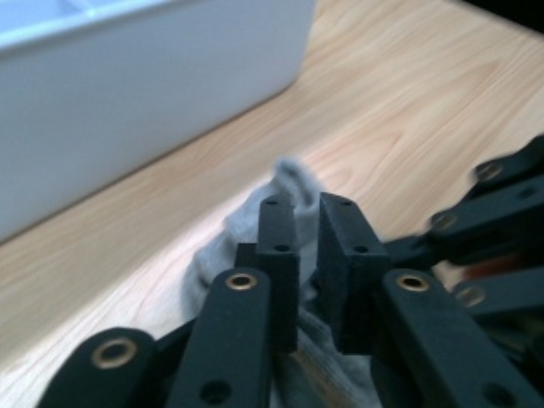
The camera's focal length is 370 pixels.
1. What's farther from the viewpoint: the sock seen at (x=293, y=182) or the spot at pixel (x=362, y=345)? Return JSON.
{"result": "sock seen at (x=293, y=182)"}
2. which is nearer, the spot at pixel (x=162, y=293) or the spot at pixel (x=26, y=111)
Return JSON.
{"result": "spot at pixel (x=26, y=111)"}
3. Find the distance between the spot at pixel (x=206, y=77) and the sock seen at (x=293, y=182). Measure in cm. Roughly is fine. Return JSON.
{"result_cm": 6}
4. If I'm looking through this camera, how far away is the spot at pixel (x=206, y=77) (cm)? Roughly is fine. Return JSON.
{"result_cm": 17}
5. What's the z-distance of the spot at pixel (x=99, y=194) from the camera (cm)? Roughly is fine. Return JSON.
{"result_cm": 17}
